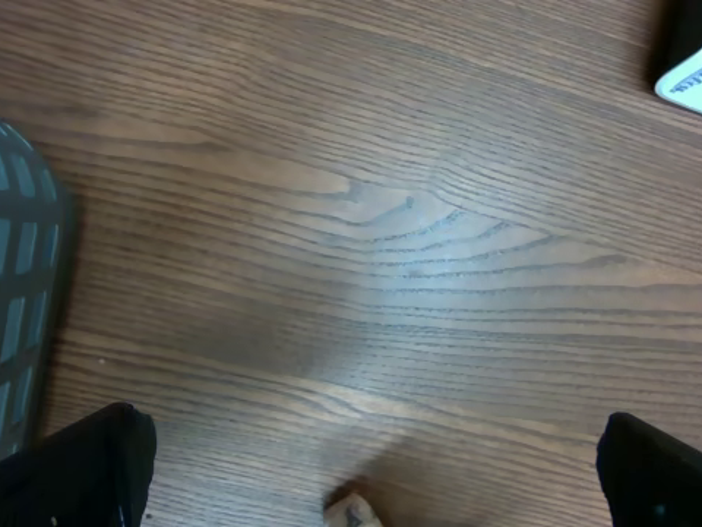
Q1. What's the distance to the point at (587,193) from the camera position? A rough figure will do.
A1. Estimated at 30 centimetres.

Q2. What's the camera depth reading for the point at (0,432)? A rough figure will do.
A2. I'd say 21 centimetres.

Q3. What's the z-distance of the point at (157,312) from the camera? A rough figure will do.
A3. The depth is 28 centimetres.

Q4. what depth is the point at (408,176) at
A rough figure will do.
A4. About 29 centimetres from the camera.

Q5. camera to the point at (212,214) distance pls
A rough figure will do.
A5. 28 centimetres.

